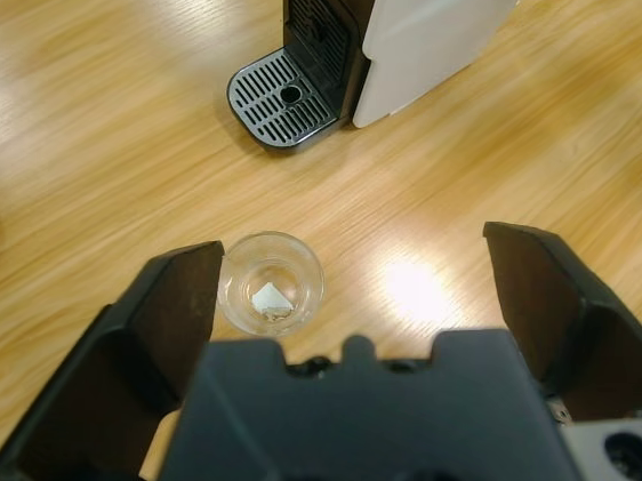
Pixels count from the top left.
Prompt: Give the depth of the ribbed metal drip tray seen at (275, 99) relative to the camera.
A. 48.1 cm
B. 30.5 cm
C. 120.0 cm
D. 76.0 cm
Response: B

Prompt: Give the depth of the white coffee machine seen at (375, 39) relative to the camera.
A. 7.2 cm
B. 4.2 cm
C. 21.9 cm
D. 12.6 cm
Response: C

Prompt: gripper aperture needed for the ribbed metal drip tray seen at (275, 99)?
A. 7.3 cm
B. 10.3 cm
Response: A

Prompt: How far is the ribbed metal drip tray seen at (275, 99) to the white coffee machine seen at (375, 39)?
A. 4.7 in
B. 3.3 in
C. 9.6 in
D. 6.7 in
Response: A

